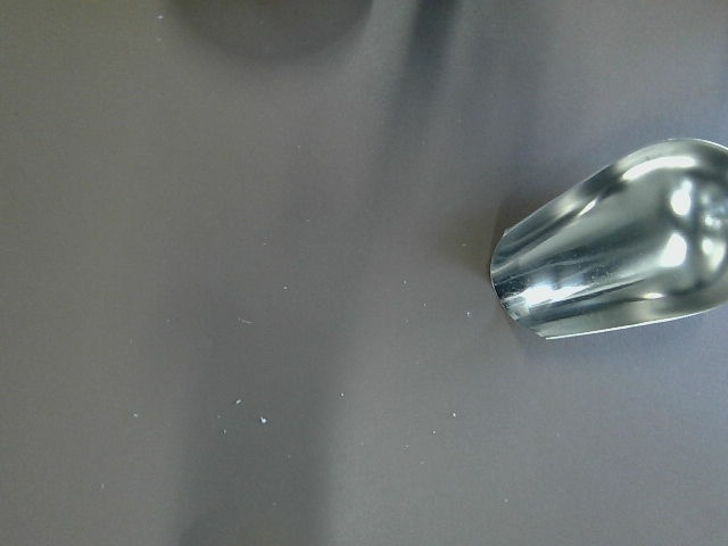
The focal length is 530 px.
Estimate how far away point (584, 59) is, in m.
0.329
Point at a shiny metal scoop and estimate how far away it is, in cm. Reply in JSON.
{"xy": [614, 273], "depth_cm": 30.7}
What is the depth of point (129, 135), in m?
0.330
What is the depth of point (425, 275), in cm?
32.8
